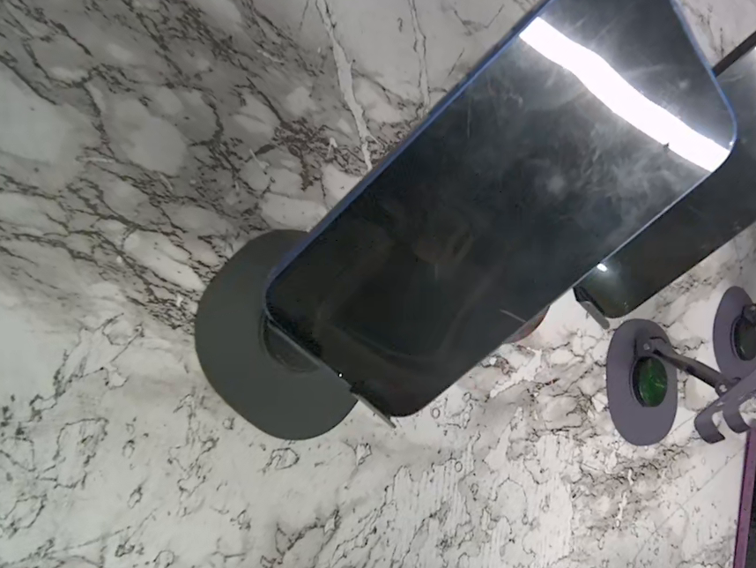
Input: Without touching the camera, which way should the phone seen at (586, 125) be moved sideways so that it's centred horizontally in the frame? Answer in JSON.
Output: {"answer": "left"}
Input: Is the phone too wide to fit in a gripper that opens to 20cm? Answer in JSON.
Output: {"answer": false}
